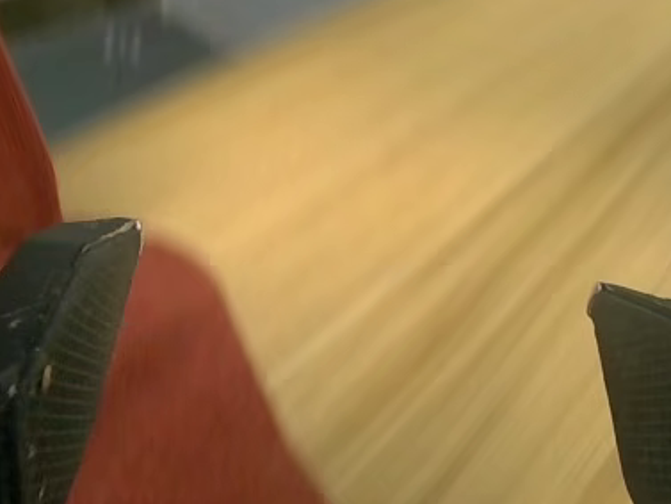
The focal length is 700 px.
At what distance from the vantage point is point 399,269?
25.6cm

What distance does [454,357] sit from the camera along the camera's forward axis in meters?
0.237

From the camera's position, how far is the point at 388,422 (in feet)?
0.720

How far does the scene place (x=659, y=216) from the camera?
289mm

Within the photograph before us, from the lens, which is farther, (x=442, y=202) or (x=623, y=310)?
(x=442, y=202)

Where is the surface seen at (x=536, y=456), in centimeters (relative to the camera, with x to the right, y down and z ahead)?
(6.2, 6.3, 21.9)

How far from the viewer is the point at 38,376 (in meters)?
0.066

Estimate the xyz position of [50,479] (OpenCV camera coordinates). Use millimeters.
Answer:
(-29, 23, 71)

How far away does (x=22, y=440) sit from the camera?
0.063m

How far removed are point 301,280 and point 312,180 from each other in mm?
47

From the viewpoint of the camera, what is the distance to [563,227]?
0.278 meters

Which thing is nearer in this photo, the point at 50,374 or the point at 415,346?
the point at 50,374

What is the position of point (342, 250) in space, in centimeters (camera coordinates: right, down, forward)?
(0.3, 0.0, 25.7)

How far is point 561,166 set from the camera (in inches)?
11.78

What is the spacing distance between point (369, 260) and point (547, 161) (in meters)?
0.099

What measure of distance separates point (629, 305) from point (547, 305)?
0.524 ft

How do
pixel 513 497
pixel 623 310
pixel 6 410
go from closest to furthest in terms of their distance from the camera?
pixel 6 410 → pixel 623 310 → pixel 513 497

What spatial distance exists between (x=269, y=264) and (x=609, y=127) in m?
0.176

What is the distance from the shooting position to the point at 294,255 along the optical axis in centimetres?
25.1

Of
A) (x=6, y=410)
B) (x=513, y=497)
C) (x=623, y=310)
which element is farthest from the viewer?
(x=513, y=497)

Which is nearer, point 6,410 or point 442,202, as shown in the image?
point 6,410

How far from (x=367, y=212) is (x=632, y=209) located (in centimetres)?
11.1

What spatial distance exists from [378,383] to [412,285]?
0.137 feet
